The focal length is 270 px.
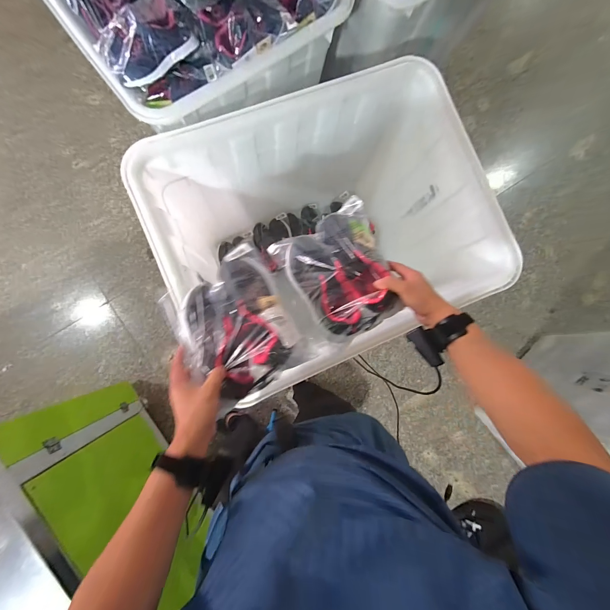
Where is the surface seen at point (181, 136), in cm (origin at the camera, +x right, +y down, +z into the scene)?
(-32.8, -44.7, 72.7)

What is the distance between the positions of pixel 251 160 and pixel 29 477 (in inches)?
40.80

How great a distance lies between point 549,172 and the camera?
1456 millimetres

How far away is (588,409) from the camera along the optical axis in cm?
105.5

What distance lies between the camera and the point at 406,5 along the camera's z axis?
2.858ft

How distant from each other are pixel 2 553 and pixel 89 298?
99.6cm

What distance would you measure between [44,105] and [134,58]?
3.857 ft

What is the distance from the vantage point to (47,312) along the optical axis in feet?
4.10

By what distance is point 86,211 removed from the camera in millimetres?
1333

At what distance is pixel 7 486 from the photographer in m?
0.61

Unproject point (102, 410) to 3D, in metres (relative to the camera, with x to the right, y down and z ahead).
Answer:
(-0.779, 0.408, 1.058)

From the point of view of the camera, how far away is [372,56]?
1015 mm

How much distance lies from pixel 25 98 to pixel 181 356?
1822 millimetres

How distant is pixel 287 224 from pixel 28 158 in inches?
51.82

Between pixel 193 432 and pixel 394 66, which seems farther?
pixel 394 66

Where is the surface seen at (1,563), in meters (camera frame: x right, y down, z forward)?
(-0.627, 0.534, 0.567)

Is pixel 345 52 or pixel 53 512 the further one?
pixel 345 52

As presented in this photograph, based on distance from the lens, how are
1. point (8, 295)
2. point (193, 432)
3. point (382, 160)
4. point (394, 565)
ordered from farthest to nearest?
1. point (8, 295)
2. point (382, 160)
3. point (193, 432)
4. point (394, 565)

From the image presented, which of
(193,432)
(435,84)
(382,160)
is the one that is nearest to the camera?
(193,432)

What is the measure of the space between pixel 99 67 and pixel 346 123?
0.70 m

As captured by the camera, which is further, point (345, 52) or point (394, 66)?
point (345, 52)

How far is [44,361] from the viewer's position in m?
1.26

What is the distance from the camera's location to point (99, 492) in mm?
768
